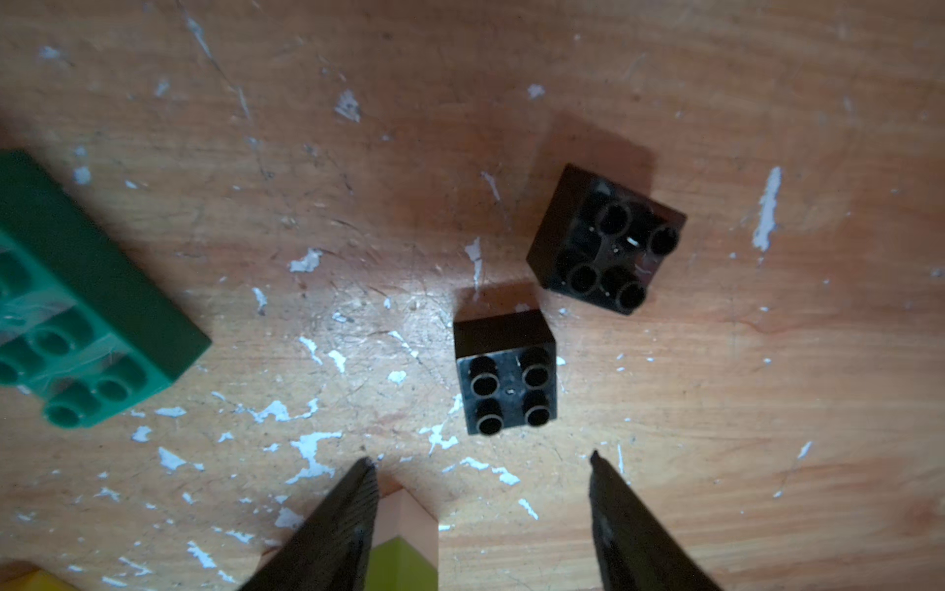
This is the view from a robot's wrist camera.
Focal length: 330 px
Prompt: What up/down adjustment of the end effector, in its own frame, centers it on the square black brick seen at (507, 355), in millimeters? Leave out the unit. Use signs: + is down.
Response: -24

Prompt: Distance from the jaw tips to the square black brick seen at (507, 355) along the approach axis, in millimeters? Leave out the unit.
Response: 20

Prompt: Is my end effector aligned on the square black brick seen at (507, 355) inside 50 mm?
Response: yep

